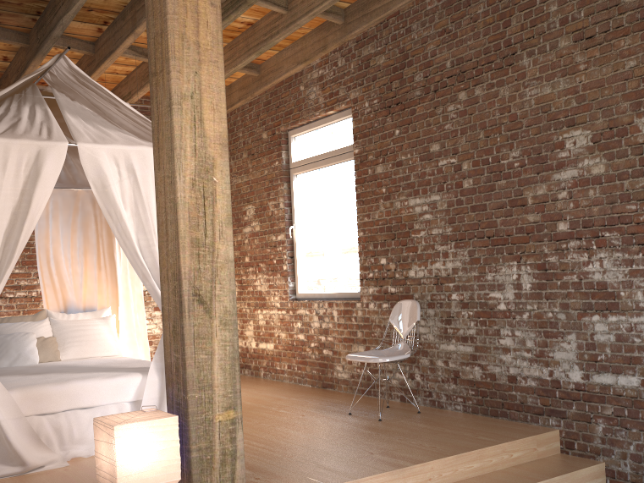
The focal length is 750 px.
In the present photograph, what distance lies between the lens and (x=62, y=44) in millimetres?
7028

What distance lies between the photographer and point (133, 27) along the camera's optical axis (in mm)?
6386

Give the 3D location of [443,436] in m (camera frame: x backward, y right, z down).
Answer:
(-4.93, 0.82, 1.32)

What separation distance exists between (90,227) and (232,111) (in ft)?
7.97

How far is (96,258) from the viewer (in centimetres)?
735

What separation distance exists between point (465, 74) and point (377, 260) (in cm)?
180

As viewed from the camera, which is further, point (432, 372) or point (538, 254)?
point (432, 372)

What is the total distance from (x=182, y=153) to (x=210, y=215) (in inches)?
12.7

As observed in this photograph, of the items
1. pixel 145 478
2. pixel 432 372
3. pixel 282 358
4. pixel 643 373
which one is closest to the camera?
pixel 145 478

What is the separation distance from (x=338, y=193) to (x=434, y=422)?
269 cm

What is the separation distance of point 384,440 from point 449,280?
1.49 meters

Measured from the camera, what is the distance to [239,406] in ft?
12.2

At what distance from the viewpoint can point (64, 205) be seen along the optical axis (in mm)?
7195

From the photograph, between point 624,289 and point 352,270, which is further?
point 352,270

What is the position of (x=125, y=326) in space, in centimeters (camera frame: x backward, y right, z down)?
(-695, -181, 79)

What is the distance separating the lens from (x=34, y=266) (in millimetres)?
8221

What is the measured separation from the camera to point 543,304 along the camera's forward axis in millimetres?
5051

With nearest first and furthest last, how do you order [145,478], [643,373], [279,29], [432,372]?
[145,478] < [643,373] < [432,372] < [279,29]

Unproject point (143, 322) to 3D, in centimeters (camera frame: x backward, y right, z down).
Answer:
(-679, -161, 74)

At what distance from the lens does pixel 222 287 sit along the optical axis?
3709 mm

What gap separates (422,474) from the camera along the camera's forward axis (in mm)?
4264

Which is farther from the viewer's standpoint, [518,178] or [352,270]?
[352,270]

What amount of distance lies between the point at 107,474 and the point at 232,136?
19.6ft
